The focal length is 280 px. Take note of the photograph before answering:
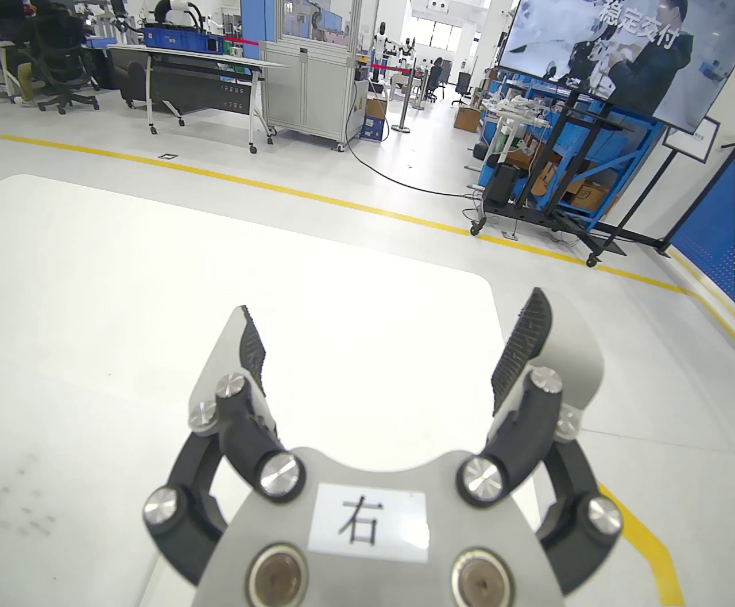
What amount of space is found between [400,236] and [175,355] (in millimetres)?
1792

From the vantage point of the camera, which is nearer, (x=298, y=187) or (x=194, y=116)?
(x=298, y=187)

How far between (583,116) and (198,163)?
9.909 feet

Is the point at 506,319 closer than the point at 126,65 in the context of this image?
Yes

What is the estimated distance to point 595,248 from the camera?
205.8 cm

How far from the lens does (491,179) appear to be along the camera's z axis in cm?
219.4

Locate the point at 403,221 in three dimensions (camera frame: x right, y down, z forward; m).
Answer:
(0.242, -0.500, 2.156)

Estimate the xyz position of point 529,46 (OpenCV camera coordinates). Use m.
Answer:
(0.913, -1.397, 1.540)

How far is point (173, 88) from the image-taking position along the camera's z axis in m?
2.512

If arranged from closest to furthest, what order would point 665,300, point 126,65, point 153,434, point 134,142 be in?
point 153,434, point 665,300, point 134,142, point 126,65

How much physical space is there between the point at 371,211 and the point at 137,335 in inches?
78.66

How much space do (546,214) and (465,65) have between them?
5.165 meters

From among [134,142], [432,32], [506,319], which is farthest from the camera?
[432,32]

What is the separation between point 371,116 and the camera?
344.7cm

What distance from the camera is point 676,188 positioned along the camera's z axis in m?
2.208

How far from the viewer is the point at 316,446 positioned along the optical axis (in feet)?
0.857

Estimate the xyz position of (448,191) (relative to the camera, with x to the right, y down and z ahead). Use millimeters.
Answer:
(757, -926, 2740)

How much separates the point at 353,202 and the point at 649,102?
2.020m

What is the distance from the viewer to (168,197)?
182.2 centimetres

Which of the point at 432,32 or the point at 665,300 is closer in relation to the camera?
the point at 665,300

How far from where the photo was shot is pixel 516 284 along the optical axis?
1780 millimetres

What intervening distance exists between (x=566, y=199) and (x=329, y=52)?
2666mm

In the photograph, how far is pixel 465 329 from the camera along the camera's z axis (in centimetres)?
40.5
